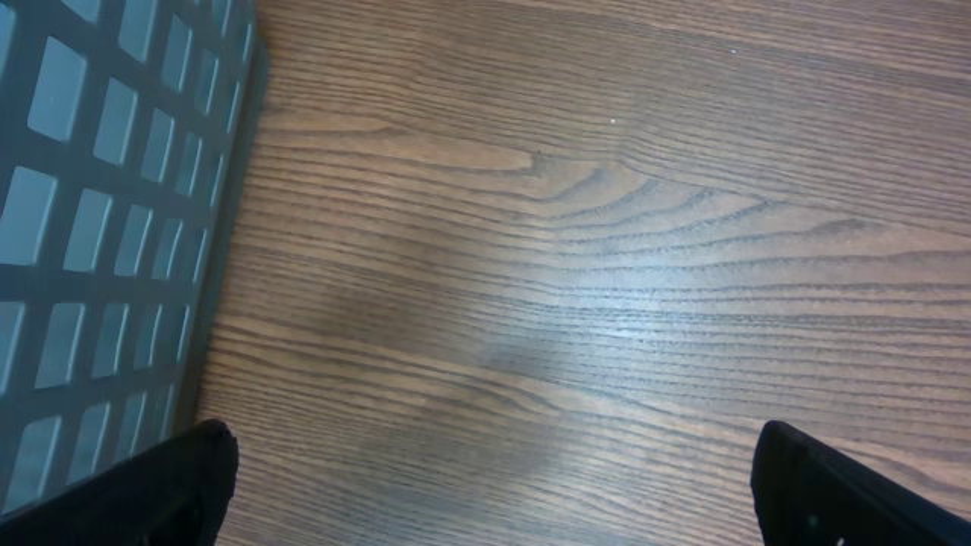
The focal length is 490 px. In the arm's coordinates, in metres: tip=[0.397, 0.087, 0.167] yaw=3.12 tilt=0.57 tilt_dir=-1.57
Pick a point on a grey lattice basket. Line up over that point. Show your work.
Grey lattice basket: at (129, 85)
Where the gripper would land: (490, 374)
Error right in the image ≈ -0.119 m
Error up in the image ≈ 0.102 m
Image right, in the arm's axes = (cos(yaw), sin(yaw)) = (cos(3.12), sin(3.12)) = (-1.000, 0.022)
Image up, in the arm's axes = (-sin(yaw), cos(yaw)) = (-0.022, -1.000)
Move = error right × image right + error up × image up = -0.119 × (-1.000, 0.022) + 0.102 × (-0.022, -1.000) = (0.117, -0.105) m
New position = tip + move = (0.397, 0.087) + (0.117, -0.105) = (0.514, -0.018) m
Length of the move = √(0.117² + (-0.105)²) = 0.157 m
Lined up to begin with (within 0.02 m)? 0.157 ≥ 0.02, so no
